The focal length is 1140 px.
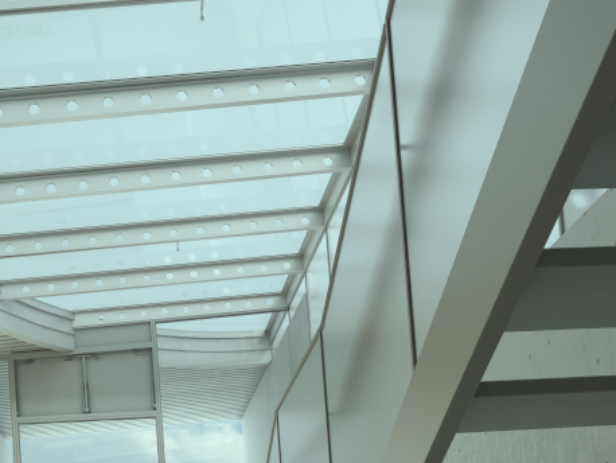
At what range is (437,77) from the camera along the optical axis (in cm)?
290

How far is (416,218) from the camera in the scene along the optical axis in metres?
3.09

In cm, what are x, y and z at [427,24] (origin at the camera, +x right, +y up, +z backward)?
(28, 46, -301)

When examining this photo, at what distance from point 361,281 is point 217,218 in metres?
9.70

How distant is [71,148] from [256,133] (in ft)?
5.61

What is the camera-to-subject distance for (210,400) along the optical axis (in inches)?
637

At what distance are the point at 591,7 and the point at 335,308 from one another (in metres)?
2.40

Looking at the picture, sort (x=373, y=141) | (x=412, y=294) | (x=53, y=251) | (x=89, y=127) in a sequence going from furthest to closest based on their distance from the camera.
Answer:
(x=53, y=251) > (x=89, y=127) > (x=373, y=141) > (x=412, y=294)

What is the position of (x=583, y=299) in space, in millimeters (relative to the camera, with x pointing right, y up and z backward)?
(615, -153, -2648)

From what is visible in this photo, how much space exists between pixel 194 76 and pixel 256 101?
0.54 meters

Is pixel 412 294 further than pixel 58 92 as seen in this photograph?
No

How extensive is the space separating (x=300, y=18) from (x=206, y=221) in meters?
4.30

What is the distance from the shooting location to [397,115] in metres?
3.30

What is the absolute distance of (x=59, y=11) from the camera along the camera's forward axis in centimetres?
833

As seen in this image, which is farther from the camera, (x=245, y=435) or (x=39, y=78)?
(x=245, y=435)

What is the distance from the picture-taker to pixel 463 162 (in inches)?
106

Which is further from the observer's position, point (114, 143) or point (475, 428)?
point (114, 143)

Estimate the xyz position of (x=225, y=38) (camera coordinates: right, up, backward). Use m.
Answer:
(-0.64, 1.40, -9.60)

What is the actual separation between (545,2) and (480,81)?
0.37m

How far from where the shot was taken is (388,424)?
11.2 feet

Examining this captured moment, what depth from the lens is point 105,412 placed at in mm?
15943

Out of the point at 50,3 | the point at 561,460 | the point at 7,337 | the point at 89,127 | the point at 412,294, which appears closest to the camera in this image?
the point at 412,294

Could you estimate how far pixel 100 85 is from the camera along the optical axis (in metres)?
9.98
